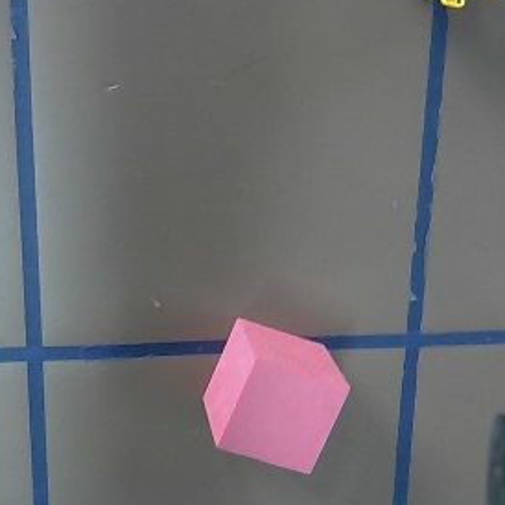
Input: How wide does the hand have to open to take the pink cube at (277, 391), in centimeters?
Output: roughly 8.0 cm
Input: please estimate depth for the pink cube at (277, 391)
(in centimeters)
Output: roughly 47.7 cm
